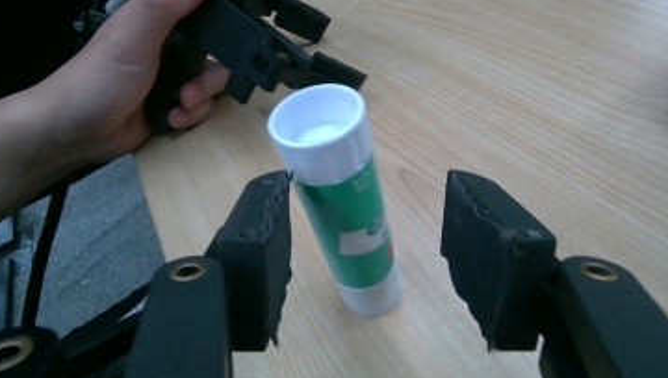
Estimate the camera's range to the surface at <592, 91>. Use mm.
The surface at <592, 91> sits 220 millimeters from the camera.
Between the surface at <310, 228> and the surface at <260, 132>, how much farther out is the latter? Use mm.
Seen from the camera, the surface at <260, 132> lies further off than the surface at <310, 228> by about 61 millimeters.
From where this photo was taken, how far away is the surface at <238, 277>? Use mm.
The distance from the camera to the surface at <238, 277> is 72 millimeters.
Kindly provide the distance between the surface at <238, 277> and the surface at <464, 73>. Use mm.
The distance of the surface at <238, 277> from the surface at <464, 73> is about 228 millimeters.
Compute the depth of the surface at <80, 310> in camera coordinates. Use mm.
From the lens, the surface at <80, 310> is about 1022 millimeters away.
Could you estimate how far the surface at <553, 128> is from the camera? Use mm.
Seen from the camera, the surface at <553, 128> lies at a depth of 208 millimeters.
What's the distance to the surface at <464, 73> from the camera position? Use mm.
The distance between the lens and the surface at <464, 73> is 256 millimeters.
